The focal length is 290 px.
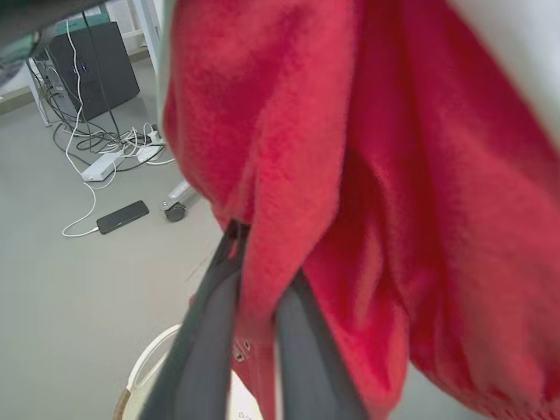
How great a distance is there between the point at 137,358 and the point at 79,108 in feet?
4.777

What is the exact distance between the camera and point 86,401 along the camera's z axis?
1.639 ft

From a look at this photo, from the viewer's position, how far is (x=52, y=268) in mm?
755

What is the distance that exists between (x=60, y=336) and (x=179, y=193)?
0.474 metres

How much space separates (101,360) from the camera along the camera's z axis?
55.9 centimetres

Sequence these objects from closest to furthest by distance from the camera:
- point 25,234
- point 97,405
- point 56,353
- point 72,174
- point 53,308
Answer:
point 97,405
point 56,353
point 53,308
point 25,234
point 72,174

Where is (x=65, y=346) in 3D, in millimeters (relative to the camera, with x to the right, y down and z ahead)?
(-475, 304, 582)

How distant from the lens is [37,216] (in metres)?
0.937

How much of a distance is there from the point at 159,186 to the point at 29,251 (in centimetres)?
45.1

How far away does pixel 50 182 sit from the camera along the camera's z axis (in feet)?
3.636

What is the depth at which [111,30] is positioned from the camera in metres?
1.597

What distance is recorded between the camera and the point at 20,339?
0.595m

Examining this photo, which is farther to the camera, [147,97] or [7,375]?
[147,97]

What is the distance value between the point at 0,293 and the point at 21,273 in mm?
70

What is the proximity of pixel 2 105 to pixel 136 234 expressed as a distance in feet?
6.431

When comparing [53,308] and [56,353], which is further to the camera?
[53,308]

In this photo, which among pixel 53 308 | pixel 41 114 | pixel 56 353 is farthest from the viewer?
pixel 41 114

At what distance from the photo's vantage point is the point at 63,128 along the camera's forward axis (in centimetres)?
153.8

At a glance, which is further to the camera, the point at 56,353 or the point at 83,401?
the point at 56,353

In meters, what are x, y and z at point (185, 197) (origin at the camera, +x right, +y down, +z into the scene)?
(-0.333, -0.045, 0.977)

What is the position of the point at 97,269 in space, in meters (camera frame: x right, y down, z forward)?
(-0.503, 0.165, 0.744)

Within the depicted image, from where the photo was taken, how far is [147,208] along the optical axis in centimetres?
93.3

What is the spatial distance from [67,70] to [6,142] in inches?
25.05
